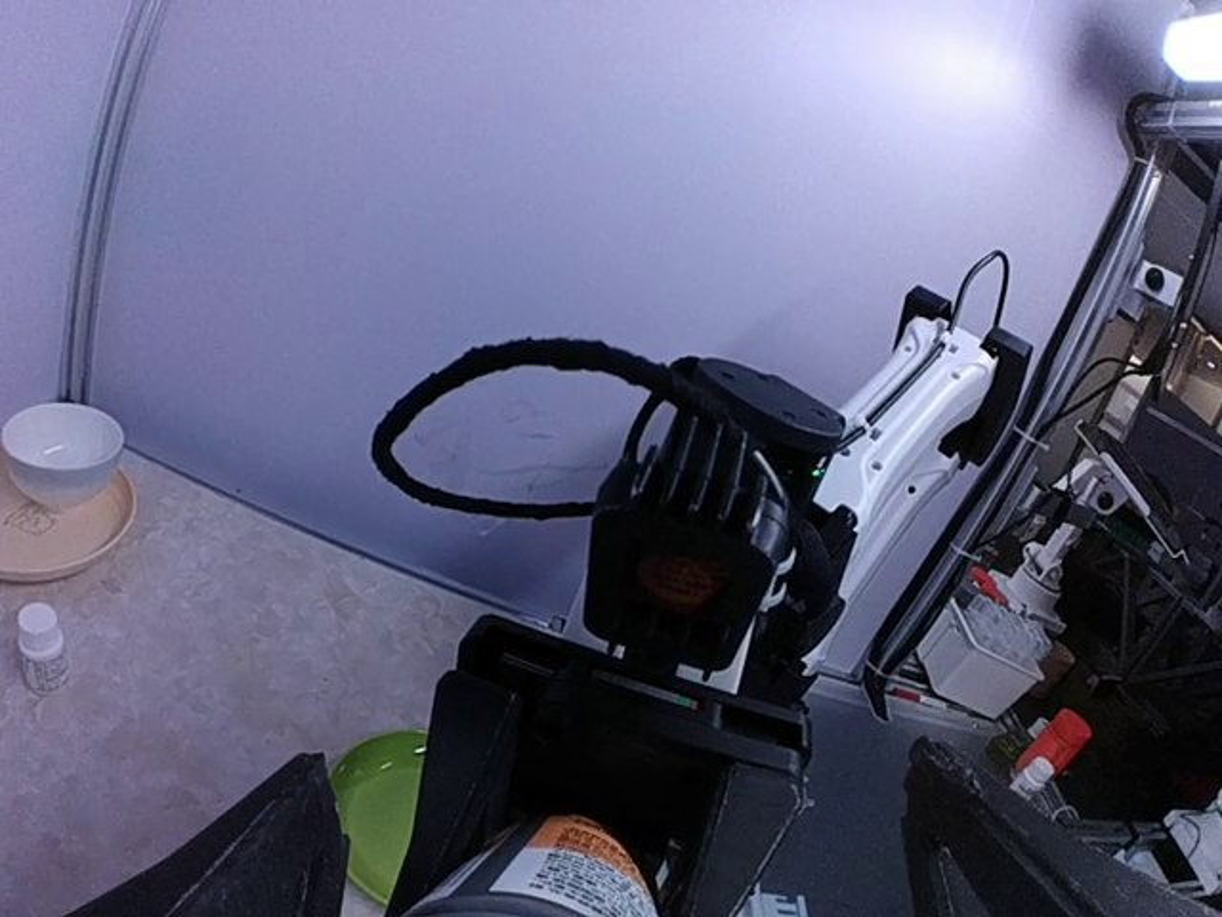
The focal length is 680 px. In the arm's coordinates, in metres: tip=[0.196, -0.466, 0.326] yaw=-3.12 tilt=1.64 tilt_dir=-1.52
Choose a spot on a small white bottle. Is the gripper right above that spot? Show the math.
Small white bottle: at (41, 639)
Going straight down, the gripper lands at: (570, 870)
Gap right in the picture ≈ -0.287 m
Gap up in the picture ≈ 0.175 m
Picture right, in the arm's axes = (cos(yaw), sin(yaw)) = (cos(-3.12), sin(-3.12)) = (-1.000, -0.022)
Picture up, in the arm's axes = (-sin(yaw), cos(yaw)) = (0.022, -1.000)
Move = gap right × picture right + gap up × picture up = -0.287 × (-1.000, -0.022) + 0.175 × (0.022, -1.000) = (0.291, -0.169) m
New position = tip + move = (0.196, -0.466) + (0.291, -0.169) = (0.487, -0.635) m
Distance to move = √(0.291² + (-0.169)²) = 0.337 m
Lined up (within 0.02 m)? 0.337 ≥ 0.02, so no
